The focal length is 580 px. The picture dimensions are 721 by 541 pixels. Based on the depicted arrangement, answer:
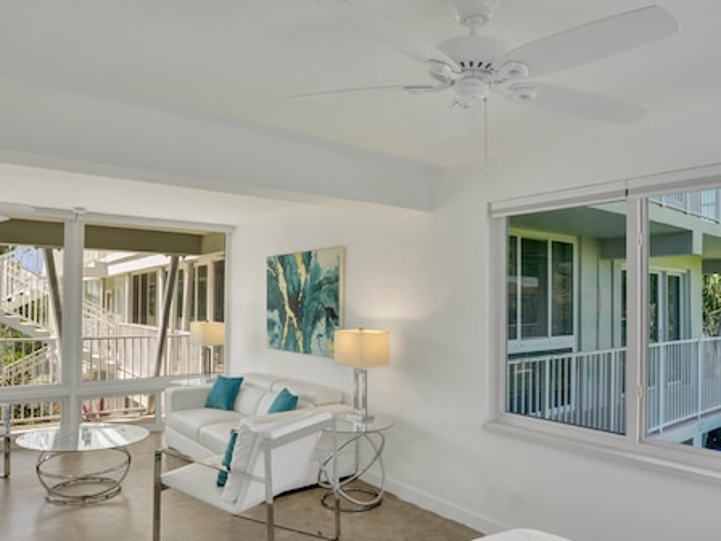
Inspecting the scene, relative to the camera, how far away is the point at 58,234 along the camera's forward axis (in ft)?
20.1

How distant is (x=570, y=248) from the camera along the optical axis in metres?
3.66

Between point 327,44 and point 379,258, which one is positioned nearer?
point 327,44

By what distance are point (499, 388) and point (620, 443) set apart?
0.85 m

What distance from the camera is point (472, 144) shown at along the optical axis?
11.5ft

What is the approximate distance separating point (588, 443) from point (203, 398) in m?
3.72

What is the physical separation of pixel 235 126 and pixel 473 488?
2.70 m

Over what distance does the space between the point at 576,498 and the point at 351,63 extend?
102 inches

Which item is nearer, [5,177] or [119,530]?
[119,530]

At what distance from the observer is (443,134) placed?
7.42 ft

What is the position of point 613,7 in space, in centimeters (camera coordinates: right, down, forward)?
(83, -86, 191)

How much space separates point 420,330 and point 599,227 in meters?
1.43

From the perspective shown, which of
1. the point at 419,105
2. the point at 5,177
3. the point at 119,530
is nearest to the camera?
the point at 419,105

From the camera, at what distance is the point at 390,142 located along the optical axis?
3.50 meters

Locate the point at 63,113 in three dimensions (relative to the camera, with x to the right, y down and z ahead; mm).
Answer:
(-1372, -723, 2747)

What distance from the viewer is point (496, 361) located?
376cm

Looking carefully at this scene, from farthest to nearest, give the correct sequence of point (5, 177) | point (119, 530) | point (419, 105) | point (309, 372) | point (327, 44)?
point (309, 372), point (5, 177), point (119, 530), point (419, 105), point (327, 44)

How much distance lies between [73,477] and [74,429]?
384mm

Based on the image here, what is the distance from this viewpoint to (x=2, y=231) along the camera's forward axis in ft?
19.3

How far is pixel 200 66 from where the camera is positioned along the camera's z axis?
2.45 metres

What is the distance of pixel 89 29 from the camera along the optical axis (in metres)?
2.13

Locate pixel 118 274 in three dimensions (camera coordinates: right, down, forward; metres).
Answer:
(-3.17, 0.06, 7.68)
